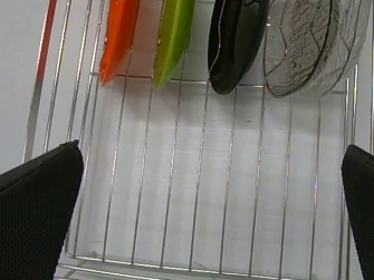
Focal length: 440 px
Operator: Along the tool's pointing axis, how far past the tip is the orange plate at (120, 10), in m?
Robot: 0.220 m
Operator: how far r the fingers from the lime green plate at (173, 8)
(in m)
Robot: 0.244 m
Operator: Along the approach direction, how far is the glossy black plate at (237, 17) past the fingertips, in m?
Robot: 0.241 m
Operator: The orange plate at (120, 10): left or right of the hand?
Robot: left
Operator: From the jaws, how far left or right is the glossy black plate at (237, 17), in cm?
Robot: right: 1.2 cm
